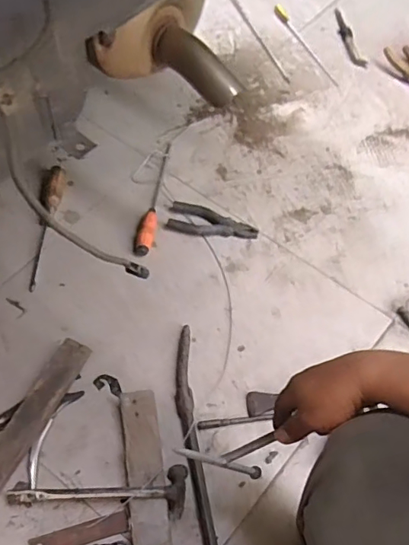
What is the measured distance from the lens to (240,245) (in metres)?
1.003

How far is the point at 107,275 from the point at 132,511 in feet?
1.415

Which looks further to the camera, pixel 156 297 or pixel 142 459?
pixel 156 297

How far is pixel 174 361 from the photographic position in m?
0.865

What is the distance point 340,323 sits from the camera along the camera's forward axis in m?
0.916

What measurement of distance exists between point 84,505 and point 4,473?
12.9 centimetres

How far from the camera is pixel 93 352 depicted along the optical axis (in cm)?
87.8

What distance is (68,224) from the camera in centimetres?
101.8

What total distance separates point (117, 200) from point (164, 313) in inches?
10.89

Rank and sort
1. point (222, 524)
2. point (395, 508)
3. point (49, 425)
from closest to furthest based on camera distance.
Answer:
point (395, 508)
point (222, 524)
point (49, 425)

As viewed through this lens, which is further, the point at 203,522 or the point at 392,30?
the point at 392,30

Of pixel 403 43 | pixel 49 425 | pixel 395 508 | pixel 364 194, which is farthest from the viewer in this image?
pixel 403 43

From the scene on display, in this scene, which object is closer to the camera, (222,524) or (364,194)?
(222,524)

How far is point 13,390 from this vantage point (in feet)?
2.659

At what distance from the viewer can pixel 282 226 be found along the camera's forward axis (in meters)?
1.041

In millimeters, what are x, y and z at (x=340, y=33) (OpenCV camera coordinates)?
(324, -547, 1364)

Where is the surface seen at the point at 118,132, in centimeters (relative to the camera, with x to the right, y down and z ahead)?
(-18.3, -28.2, 117.0)

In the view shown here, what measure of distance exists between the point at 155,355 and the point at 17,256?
33.0 centimetres

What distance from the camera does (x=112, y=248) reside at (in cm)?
97.5

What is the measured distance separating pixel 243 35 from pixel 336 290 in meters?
0.714

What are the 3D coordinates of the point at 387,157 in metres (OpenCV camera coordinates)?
(0.385, -0.228, 1.150)

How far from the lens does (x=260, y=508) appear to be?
0.718m

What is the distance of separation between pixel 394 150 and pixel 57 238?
72.5 cm
